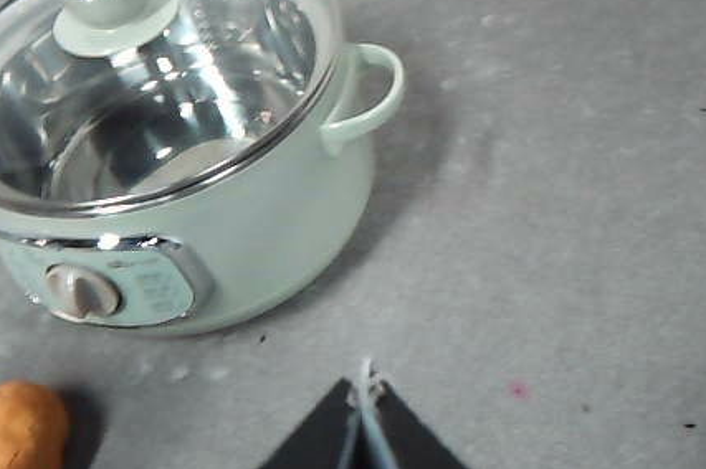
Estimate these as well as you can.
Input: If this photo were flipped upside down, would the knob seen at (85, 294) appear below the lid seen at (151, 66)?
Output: no
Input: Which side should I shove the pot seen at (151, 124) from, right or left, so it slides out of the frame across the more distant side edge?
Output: left
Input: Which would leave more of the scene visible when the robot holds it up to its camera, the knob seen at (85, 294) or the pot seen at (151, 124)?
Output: the knob
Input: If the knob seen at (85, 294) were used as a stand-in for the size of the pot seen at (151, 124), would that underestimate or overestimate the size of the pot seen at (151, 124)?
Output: underestimate
